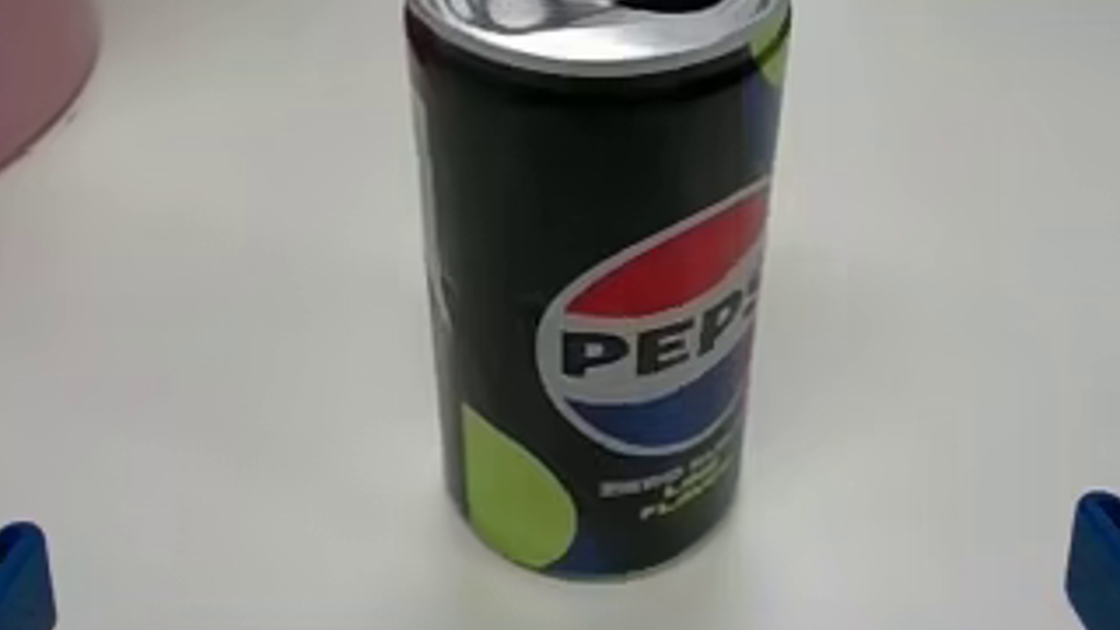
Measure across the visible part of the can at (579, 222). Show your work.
True span ~ 4.7 cm
Endpoints: (425, 222), (764, 222)
Span in the image = 764 - 425 = 339 px
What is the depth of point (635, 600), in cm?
22.2
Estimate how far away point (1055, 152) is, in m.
0.317
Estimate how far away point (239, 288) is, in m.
0.281
